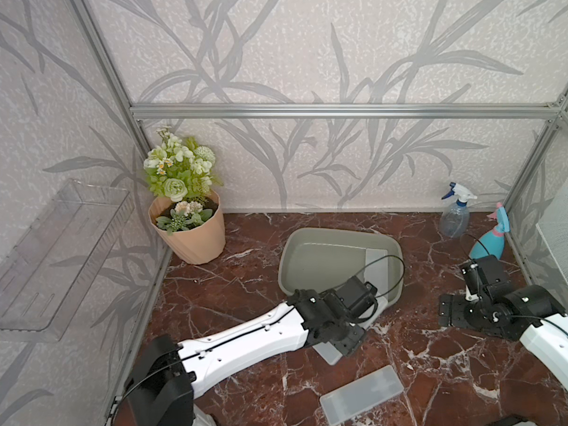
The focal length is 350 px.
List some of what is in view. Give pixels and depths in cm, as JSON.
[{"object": "clear spray bottle blue nozzle", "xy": [454, 220], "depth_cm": 116.7}, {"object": "potted artificial flower plant", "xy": [189, 216], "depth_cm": 95.8}]
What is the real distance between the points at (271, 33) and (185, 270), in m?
0.712
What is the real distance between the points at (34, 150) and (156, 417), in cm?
59.5
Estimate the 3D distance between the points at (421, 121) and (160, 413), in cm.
95.1
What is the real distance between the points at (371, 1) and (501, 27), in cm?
32.4
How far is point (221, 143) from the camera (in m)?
1.065
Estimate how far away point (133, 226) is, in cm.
103.0
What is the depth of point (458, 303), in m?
0.707
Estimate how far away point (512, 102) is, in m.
0.971
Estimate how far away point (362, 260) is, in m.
1.077
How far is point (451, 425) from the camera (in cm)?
80.1
